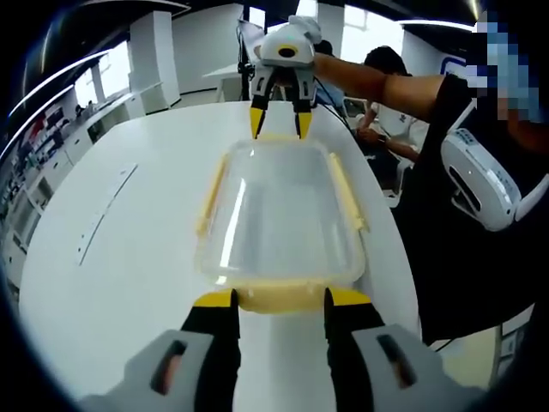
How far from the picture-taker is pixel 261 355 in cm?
13.8

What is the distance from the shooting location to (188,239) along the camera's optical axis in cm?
22.7

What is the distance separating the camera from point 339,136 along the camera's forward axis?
1.445 feet

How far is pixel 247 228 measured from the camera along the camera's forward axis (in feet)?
0.72

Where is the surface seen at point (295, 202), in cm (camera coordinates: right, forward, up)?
(2.3, 24.7, 0.3)

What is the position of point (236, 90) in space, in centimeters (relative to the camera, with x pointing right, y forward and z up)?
(-60.1, 213.7, 161.6)

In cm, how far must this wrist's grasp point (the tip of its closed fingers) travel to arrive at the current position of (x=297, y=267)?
7.3

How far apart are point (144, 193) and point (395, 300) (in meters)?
0.45

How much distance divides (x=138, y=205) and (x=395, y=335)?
1.255 ft

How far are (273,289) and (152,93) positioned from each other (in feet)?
14.45

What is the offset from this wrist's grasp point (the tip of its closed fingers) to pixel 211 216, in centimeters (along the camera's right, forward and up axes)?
(-5.9, 3.2, 4.0)

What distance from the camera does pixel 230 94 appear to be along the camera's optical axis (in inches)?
88.62

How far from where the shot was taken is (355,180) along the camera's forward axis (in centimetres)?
32.0

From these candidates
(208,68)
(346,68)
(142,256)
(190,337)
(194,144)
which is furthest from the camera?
(208,68)

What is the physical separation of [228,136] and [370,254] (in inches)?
15.73

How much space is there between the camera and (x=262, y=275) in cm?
18.2

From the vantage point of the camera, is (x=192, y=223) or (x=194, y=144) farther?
(x=194, y=144)

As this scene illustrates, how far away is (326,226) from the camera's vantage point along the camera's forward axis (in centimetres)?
22.2

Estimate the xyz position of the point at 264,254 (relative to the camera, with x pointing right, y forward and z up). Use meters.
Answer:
(-0.016, 0.201, -0.056)

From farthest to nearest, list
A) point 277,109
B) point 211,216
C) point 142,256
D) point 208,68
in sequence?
point 208,68 > point 277,109 > point 142,256 > point 211,216

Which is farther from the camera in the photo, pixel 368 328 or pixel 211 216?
pixel 211 216

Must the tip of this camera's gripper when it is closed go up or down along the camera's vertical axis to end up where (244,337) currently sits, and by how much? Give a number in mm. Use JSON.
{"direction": "down", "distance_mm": 88}

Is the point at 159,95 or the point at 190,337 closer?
the point at 190,337

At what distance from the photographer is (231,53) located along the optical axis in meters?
3.05

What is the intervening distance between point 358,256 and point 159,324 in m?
0.23

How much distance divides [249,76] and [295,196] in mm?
794

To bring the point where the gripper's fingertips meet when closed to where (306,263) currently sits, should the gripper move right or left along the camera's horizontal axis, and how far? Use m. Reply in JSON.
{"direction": "right", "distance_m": 0.034}
